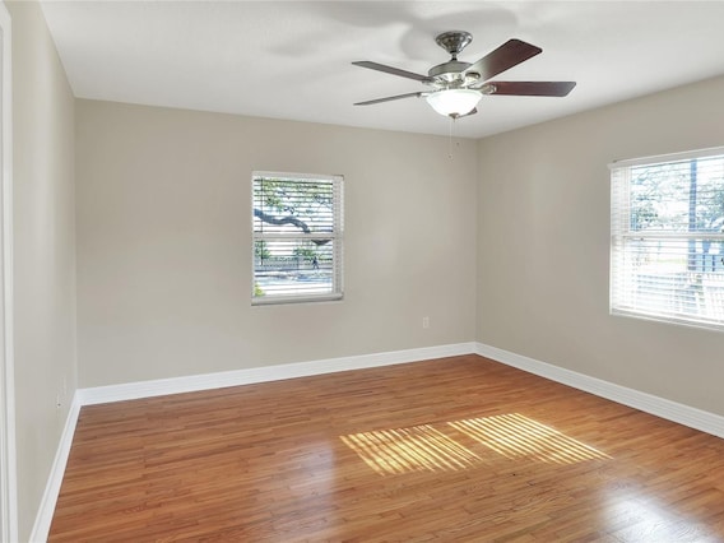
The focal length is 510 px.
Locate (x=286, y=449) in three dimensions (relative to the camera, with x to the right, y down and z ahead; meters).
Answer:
(-0.48, 1.13, 3.24)

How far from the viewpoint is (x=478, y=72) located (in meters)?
2.47

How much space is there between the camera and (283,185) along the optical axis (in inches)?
189

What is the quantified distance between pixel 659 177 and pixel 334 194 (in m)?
2.81

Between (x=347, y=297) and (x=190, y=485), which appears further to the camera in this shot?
(x=347, y=297)

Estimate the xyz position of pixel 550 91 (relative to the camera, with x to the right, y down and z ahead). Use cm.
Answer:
(101, -97, 271)

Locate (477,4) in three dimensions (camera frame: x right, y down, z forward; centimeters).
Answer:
(54, -125, 237)

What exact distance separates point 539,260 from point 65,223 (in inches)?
158

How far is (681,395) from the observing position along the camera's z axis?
3.67 m

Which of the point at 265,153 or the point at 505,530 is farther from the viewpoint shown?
the point at 265,153

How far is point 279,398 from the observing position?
13.9 feet

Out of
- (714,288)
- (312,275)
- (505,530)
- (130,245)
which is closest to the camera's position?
(505,530)

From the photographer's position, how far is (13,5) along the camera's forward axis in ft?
6.08

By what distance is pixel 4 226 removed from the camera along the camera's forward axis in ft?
5.40

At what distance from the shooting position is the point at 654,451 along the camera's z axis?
10.3 ft

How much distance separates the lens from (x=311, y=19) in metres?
2.55

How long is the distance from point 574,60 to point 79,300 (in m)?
3.98

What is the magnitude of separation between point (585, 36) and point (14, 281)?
2.91 meters

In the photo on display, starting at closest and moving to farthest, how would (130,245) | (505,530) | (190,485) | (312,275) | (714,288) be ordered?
(505,530)
(190,485)
(714,288)
(130,245)
(312,275)

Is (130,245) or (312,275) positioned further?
(312,275)

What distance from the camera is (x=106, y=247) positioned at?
414cm

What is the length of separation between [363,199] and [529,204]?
5.43 ft

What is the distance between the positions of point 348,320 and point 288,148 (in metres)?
1.77
